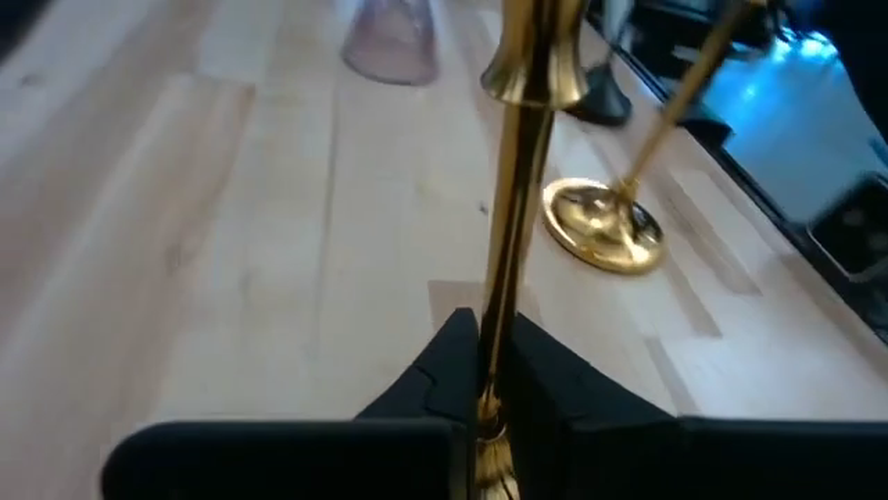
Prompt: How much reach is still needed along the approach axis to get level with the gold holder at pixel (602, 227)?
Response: 12.4 cm.

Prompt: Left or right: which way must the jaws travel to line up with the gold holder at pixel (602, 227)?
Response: Right.

